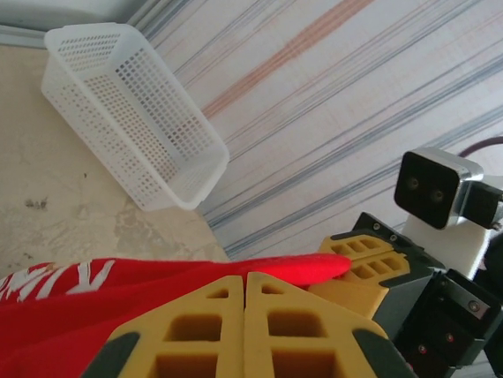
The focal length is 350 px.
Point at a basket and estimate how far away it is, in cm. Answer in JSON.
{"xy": [129, 122], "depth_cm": 70.7}
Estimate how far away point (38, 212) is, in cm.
46.4
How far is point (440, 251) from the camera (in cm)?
21.8
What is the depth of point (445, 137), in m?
0.616
